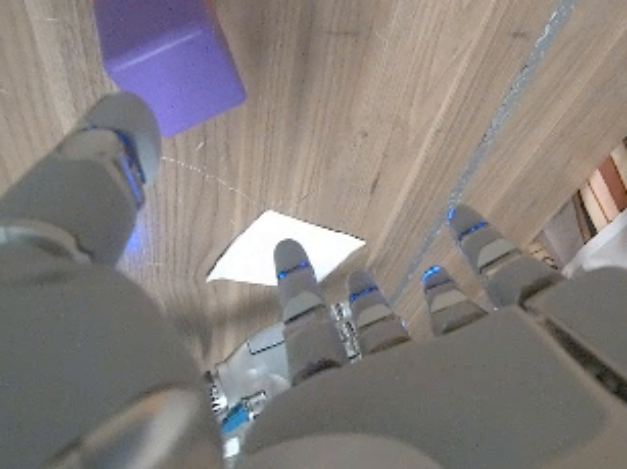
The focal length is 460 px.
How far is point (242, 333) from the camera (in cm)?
59.0
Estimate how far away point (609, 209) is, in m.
0.660
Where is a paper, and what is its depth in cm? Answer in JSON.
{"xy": [242, 266], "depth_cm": 46.5}
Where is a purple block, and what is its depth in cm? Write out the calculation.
Pixel: (170, 64)
Endpoints: (112, 77), (218, 28)
Size in the image = sqrt((218 - 112)**2 + (77 - 28)**2) = 117 px
Real size ~ 4.2 cm
Depth = focal length * real size / size in the image = 460 * 4.2 / 117 = 16.5 cm
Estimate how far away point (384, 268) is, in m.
0.614
